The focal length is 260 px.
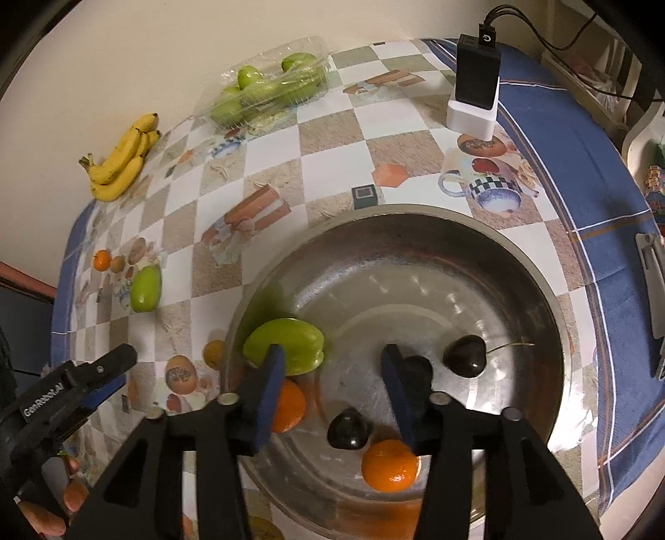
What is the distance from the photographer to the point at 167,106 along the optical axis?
12.80 inches

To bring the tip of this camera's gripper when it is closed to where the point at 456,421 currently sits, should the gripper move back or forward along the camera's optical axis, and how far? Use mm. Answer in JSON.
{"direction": "back", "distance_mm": 69}

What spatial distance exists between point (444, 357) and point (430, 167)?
0.157 meters

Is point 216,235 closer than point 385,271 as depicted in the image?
No

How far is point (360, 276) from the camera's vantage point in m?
0.184

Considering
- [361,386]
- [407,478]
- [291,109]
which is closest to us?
[407,478]

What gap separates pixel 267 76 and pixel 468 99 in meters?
0.296

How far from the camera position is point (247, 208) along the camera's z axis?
236 millimetres

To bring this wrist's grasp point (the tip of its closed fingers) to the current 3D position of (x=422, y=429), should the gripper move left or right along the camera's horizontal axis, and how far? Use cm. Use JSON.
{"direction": "right", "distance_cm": 2.5}

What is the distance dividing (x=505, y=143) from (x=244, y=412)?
292 mm

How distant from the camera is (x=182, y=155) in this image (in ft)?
1.028

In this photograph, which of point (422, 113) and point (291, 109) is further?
point (291, 109)

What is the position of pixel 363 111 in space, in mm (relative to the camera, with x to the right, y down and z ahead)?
(36, -194, 233)

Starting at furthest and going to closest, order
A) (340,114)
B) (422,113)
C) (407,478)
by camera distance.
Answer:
1. (340,114)
2. (422,113)
3. (407,478)

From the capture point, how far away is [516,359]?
5.33 inches

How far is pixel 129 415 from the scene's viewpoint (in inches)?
8.68

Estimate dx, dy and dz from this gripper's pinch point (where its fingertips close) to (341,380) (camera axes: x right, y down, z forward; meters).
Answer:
(0.006, 0.030, 0.042)

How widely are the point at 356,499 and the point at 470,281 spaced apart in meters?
0.180

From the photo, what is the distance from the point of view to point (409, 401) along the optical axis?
7.3 cm

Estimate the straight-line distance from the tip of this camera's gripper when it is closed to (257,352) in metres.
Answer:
0.060

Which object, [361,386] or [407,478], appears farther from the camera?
[361,386]

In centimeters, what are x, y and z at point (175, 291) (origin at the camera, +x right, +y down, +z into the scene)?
(-17.0, 0.7, 24.0)

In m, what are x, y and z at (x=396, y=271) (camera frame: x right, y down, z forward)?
(0.047, -0.010, 0.178)

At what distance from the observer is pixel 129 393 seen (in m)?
0.228

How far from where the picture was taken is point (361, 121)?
0.752ft

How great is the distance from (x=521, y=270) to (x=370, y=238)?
105mm

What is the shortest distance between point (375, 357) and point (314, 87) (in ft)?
1.006
